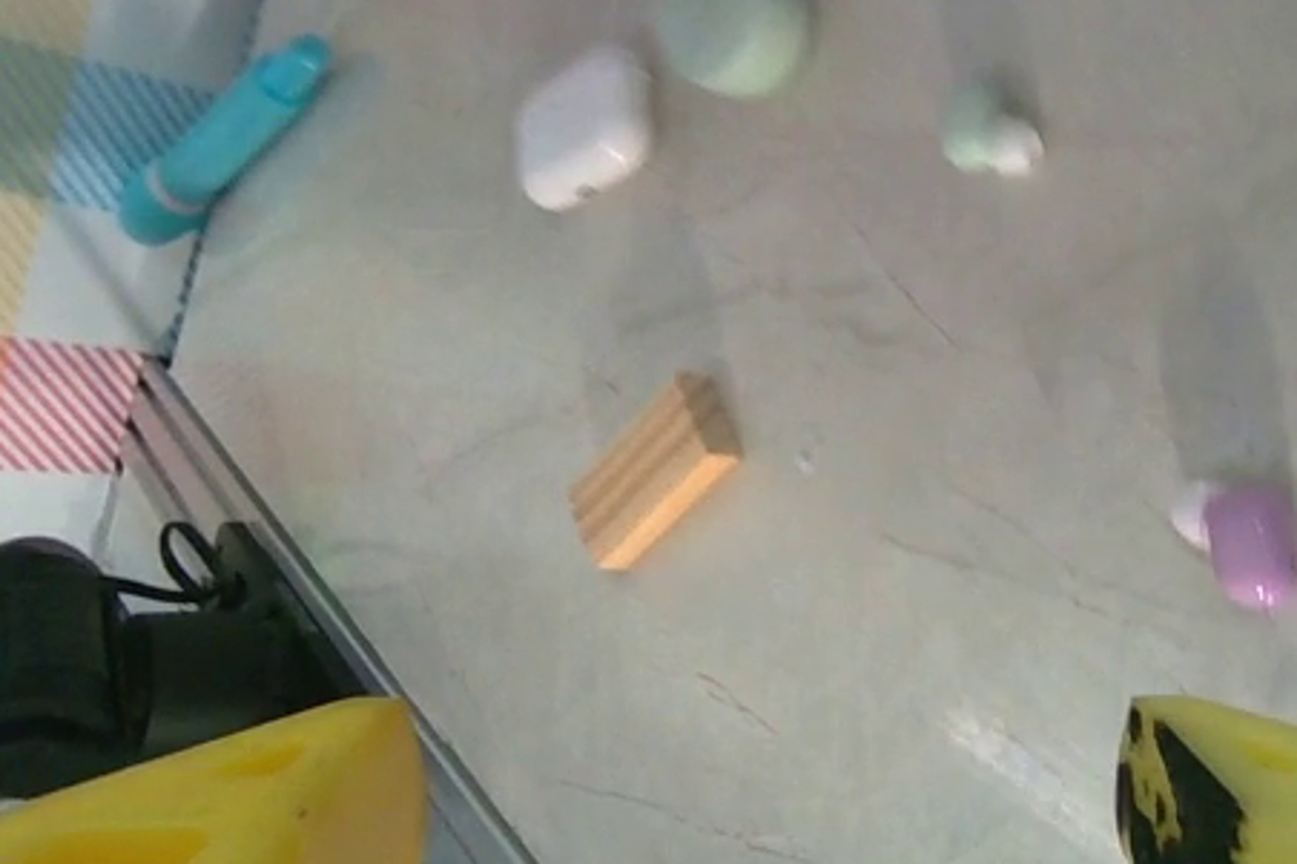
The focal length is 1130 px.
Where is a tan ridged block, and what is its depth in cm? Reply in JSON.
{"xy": [678, 449], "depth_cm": 31.5}
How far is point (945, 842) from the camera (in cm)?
25.3
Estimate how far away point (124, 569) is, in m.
0.687
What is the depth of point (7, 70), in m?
0.633
